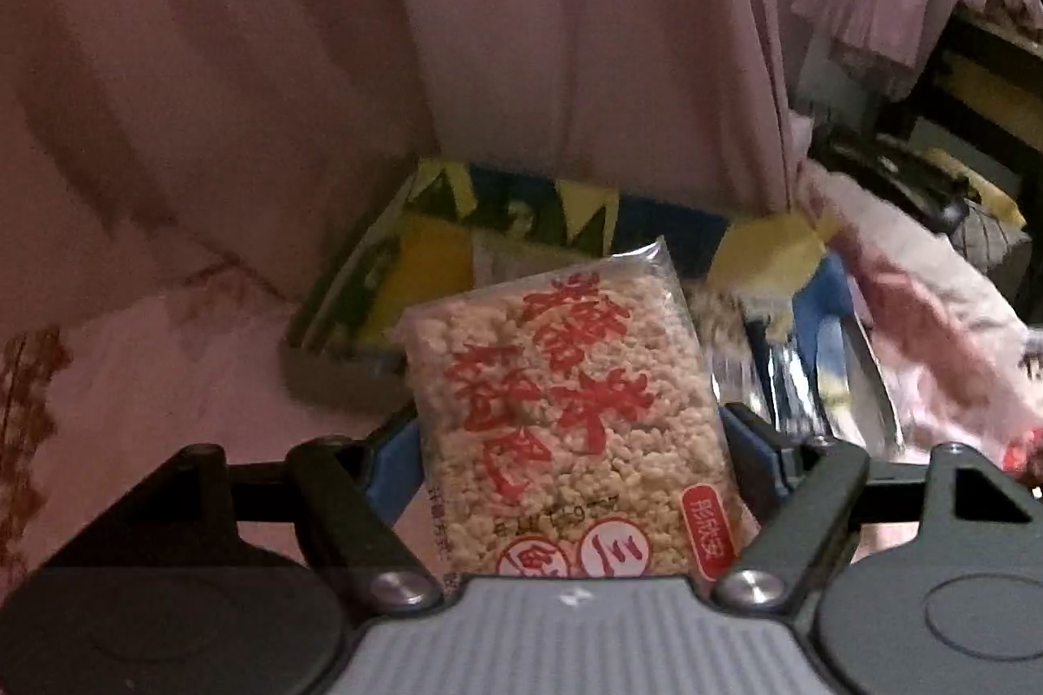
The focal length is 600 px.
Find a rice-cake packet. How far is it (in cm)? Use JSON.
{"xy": [566, 419], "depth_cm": 13.5}
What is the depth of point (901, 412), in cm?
37.5
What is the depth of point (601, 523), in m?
0.120
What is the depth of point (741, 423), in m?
0.129
